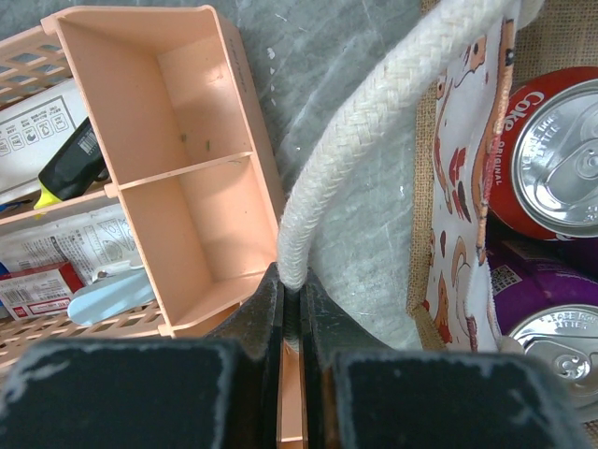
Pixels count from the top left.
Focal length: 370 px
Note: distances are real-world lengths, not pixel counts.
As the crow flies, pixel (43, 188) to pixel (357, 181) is 20.3 cm.
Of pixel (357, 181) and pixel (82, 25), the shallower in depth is pixel (82, 25).
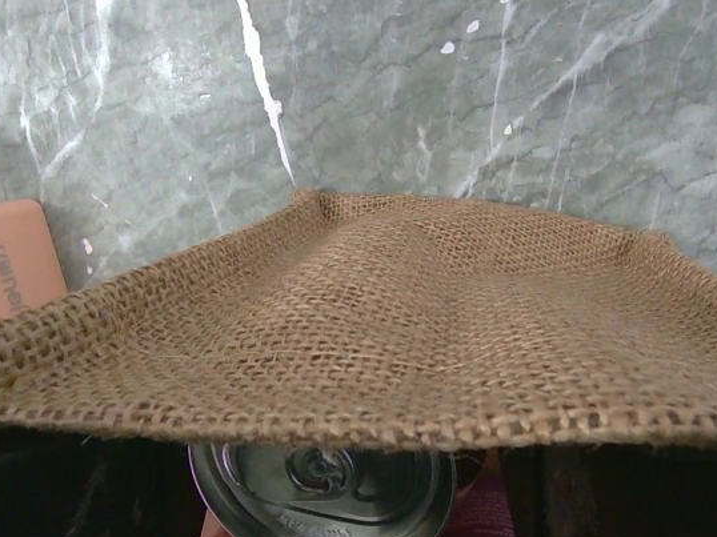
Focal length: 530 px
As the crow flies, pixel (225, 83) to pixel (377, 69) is 5.9 cm.
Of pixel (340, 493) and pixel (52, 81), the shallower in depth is pixel (340, 493).
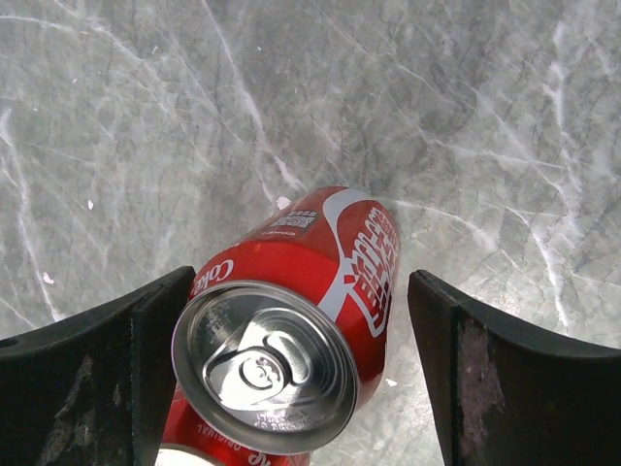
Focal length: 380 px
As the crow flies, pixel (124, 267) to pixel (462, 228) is 21.2 cm.
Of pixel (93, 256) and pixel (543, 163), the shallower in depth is pixel (543, 163).
